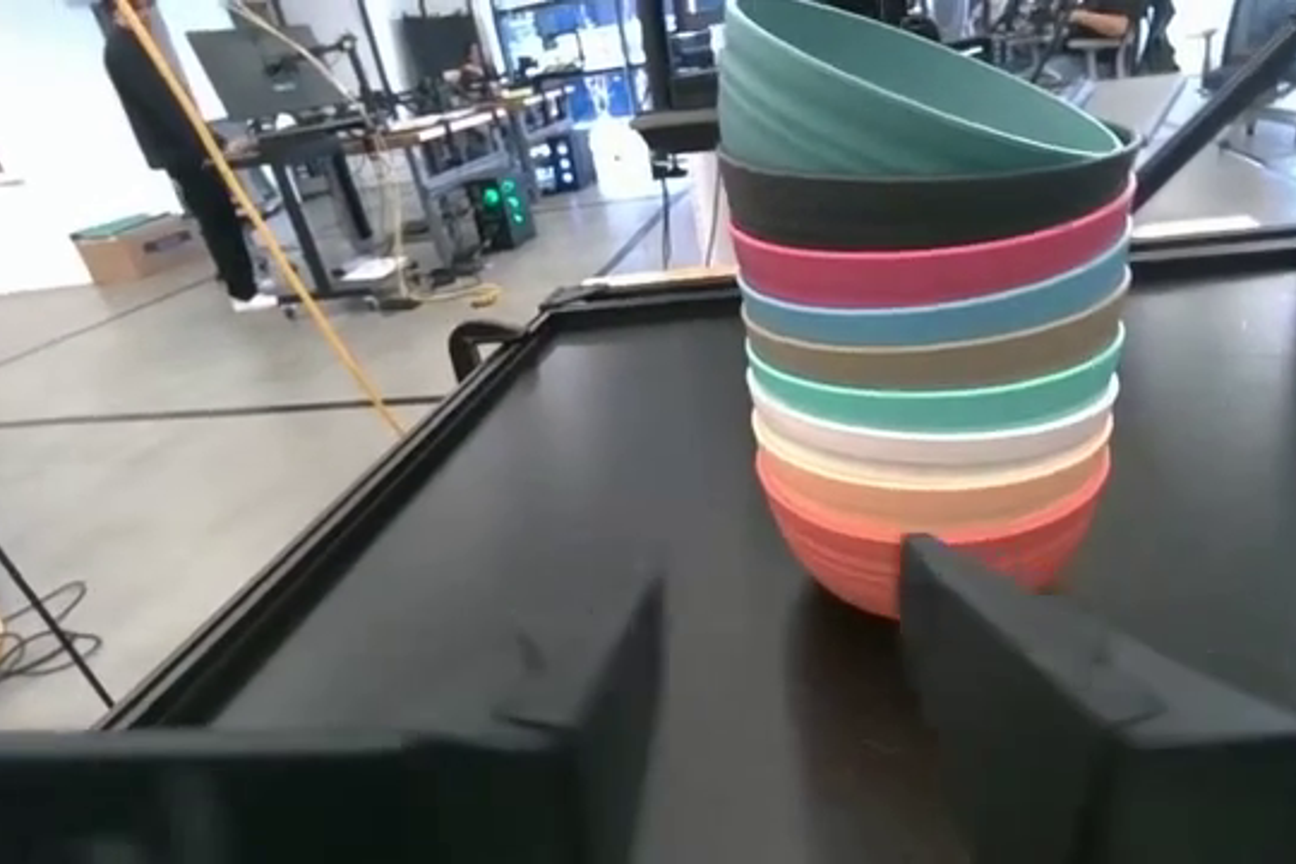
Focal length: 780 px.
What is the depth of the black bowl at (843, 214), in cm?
25.1
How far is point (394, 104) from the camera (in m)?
4.537
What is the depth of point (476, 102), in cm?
502.8
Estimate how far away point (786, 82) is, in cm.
23.5
